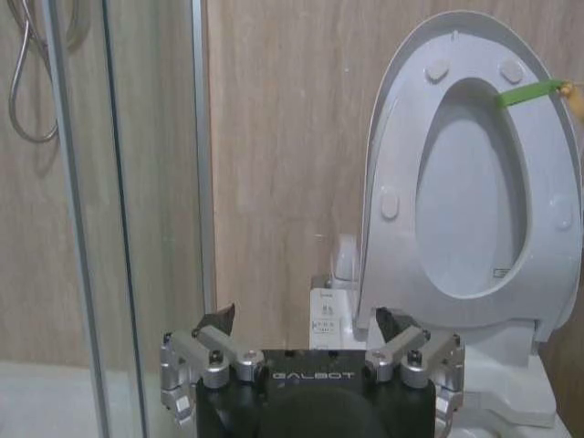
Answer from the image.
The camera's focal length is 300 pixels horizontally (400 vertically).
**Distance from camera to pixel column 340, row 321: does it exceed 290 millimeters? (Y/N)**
Y.

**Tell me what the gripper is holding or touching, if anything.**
The gripper isn't holding anything.

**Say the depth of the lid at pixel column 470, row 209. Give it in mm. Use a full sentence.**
The lid at pixel column 470, row 209 sits about 594 millimeters away.

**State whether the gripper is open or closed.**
The gripper is open, with its two fingers spread wide apart.

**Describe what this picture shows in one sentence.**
A robot gripper is in a bathroom, facing a beige wall between a glass shower enclosure on the left and a white toilet with its seat and lid raised on the right.

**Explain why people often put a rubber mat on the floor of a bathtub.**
It gives the feet some grip so that people are less likely to slip on the wet surface.

